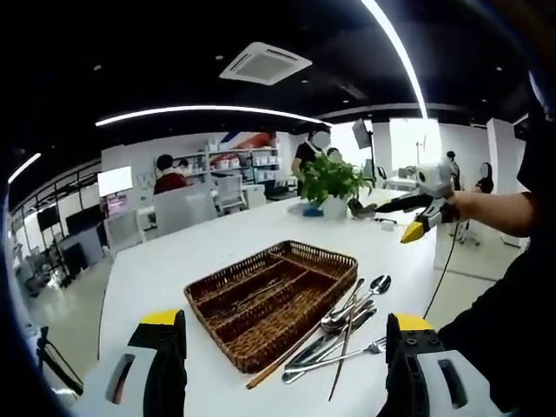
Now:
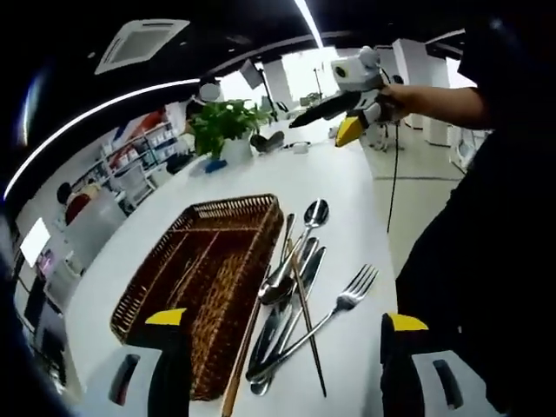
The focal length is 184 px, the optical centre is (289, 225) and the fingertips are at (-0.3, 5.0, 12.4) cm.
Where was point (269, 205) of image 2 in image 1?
[350, 266]
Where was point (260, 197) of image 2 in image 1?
[345, 257]
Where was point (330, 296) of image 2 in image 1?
[367, 340]
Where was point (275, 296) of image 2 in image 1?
[331, 326]
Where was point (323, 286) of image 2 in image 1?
[364, 333]
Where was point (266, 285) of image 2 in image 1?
[329, 317]
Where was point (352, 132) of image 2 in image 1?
[414, 235]
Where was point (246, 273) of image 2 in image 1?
[319, 304]
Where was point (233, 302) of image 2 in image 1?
[300, 320]
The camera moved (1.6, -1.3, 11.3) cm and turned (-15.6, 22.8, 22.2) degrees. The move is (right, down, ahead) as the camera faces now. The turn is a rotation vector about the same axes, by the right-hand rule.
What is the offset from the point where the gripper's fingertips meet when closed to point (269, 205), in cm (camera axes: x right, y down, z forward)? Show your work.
In image 1: (350, 266)
Lens distortion: small
With the camera's turn undone = (350, 266) rotated by (15.6, -22.8, -22.2) degrees = (276, 204)
Disparity in x = 276 - 269 = 7 px, too small to triangulate
Depth by eye: about 36.0 cm
Right of the camera = (x - centre x) * depth / focal length = (269 - 289) * 36.0 / 184 = -3.9 cm
Down from the camera = (y - centre y) * depth / focal length = (205 - 225) * 36.0 / 184 = -3.9 cm
Offset = (right, down, depth) - fingertips = (-3.9, -3.9, 36.0) - (-0.3, 5.0, 12.4) = (-3.6, -8.9, 23.6) cm
If I closed now, would that point be between the fingertips? no
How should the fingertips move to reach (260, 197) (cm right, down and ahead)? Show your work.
In image 1: (345, 257)
Lens distortion: small
With the camera's turn undone = (345, 257) rotated by (15.6, -22.8, -22.2) degrees = (269, 198)
Disparity in x = 269 - 260 = 9 px, too small to triangulate
Depth by eye: about 35.7 cm
Right of the camera = (x - centre x) * depth / focal length = (260 - 289) * 35.7 / 184 = -5.6 cm
Down from the camera = (y - centre y) * depth / focal length = (197 - 225) * 35.7 / 184 = -5.4 cm
Offset = (right, down, depth) - fingertips = (-5.6, -5.4, 35.7) - (-0.3, 5.0, 12.4) = (-5.3, -10.4, 23.3) cm
If I closed now, would that point be between the fingertips? no
